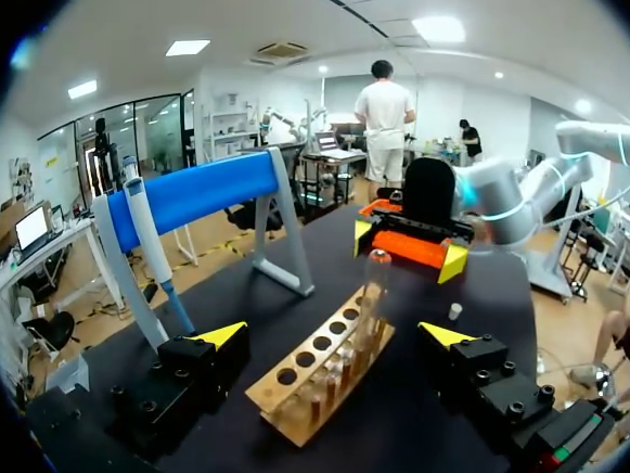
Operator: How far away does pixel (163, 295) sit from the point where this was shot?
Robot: ~4.9 ft.
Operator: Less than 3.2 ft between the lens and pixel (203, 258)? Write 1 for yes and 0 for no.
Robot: 0
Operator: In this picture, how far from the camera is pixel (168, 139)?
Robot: ~14.4 ft.
